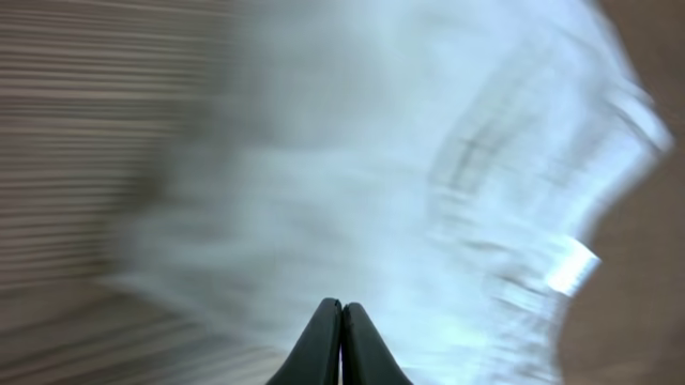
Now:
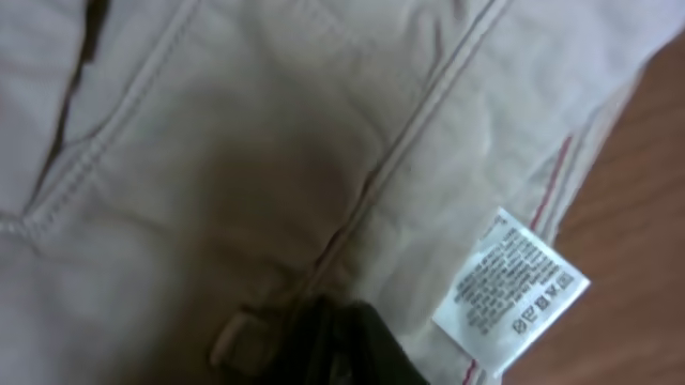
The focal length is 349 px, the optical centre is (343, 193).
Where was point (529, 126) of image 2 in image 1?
[521, 283]
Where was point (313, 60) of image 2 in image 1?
[452, 241]
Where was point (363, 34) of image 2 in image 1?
[471, 234]
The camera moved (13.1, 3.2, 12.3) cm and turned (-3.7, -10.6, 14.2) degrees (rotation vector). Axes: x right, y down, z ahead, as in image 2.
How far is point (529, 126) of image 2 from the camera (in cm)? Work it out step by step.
Same point in image 1: (521, 283)
Lens distortion: small
With the camera's turn undone = (521, 283) rotated by (3.7, 10.6, -14.2) degrees = (626, 209)
Shift in x = 626 - 529 = 97 px
Pixels from centre = 626 - 343 = 283 px
Depth = (focal length * move right - pixels from centre * move ahead) / shift = (349 * 13.1 - 283 * 12.3) / 97 = (4571.9 - 3480.9) / 97 = 1091 / 97 = 11.2 cm
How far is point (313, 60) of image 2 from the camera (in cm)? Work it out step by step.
Same point in image 1: (452, 241)
Lens distortion: small
With the camera's turn undone = (452, 241) rotated by (3.7, 10.6, -14.2) degrees = (533, 183)
Shift in x = 533 - 313 = 220 px
Pixels from centre = 533 - 343 = 190 px
Depth = (focal length * move right - pixels from centre * move ahead) / shift = (349 * 13.1 - 190 * 12.3) / 220 = (4571.9 - 2337) / 220 = 2234.9 / 220 = 10.2 cm
